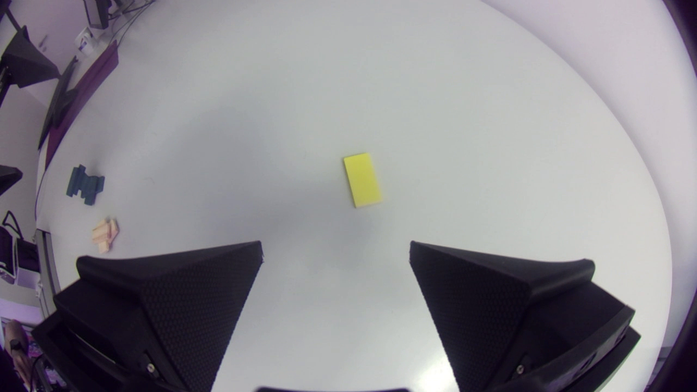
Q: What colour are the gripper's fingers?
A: The gripper's fingers are black.
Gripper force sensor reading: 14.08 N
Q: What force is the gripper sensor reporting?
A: The gripper sensor is reporting 14.08 N.
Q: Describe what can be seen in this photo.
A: A wrist or hand-held camera looks down past two dark gripper fingers at a pale table with a small rectangular block near the middle and a couple of small objects off to the left.
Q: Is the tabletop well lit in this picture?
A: Yes, the tabletop is brightly lit, with a glare spot near the bottom edge.
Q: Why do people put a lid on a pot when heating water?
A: A lid keeps heat and steam in, so the water boils sooner.
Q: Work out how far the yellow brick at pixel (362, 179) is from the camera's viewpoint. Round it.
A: 0.19m from the camera.
